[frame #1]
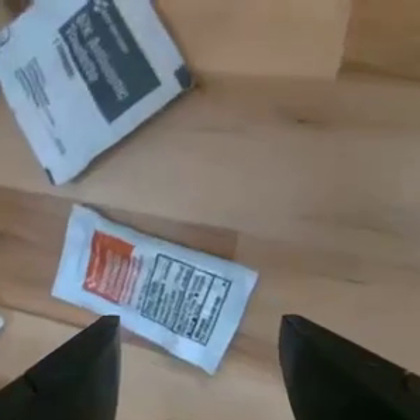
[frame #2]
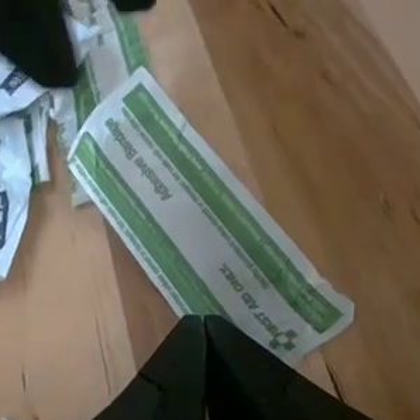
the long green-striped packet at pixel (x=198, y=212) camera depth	0.124 m
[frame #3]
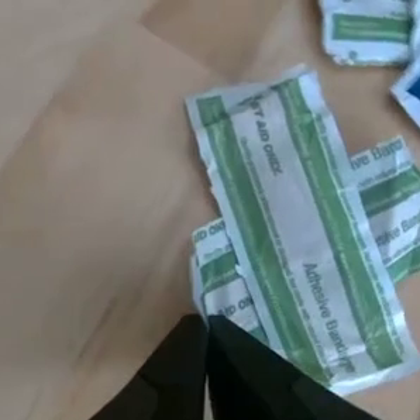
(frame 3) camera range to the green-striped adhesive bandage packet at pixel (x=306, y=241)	0.118 m
